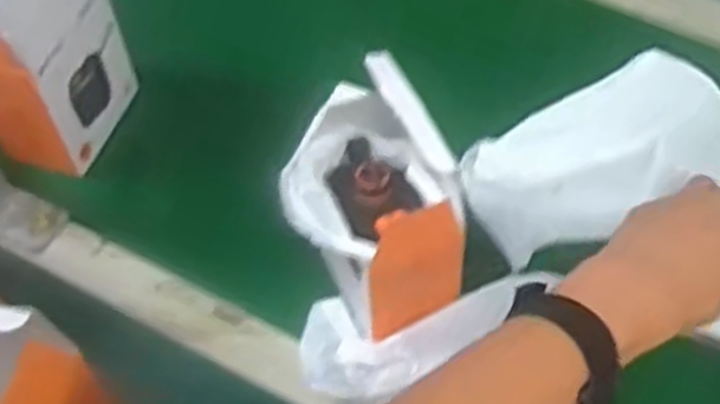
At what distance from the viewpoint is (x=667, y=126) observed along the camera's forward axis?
0.613m

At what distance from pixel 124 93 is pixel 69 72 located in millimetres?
76

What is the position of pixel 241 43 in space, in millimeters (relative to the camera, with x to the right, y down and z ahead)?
(-115, -154, 933)

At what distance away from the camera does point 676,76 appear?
0.623 m

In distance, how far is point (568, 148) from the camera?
2.090 feet

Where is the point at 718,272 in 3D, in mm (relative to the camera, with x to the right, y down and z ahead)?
(190, 38, 478)

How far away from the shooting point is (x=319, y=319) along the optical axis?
0.594m

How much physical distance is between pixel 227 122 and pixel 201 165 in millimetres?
52

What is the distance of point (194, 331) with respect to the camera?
607 mm

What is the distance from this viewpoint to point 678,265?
1.543 feet

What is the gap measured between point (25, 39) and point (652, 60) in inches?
16.09

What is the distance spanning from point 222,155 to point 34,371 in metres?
0.522

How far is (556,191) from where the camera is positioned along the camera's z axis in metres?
0.628

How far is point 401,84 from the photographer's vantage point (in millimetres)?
516

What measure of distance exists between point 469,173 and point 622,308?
0.699 ft

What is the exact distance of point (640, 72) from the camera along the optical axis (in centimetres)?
63.7

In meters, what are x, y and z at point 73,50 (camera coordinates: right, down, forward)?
(-0.192, -0.100, 0.642)
